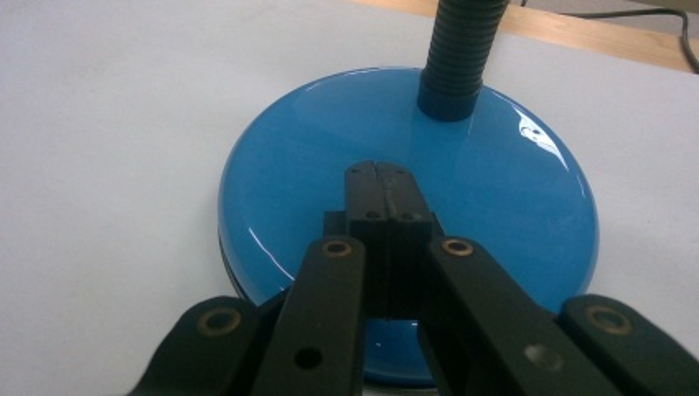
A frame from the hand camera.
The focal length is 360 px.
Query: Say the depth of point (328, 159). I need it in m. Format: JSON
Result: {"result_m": 0.131}
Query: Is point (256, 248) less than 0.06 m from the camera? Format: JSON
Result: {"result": false}
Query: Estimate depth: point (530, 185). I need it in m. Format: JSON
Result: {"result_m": 0.127}
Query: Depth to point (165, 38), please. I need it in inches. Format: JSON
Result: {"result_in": 9.1}
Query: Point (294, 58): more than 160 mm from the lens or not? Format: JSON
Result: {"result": true}
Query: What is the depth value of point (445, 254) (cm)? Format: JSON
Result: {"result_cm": 7.1}
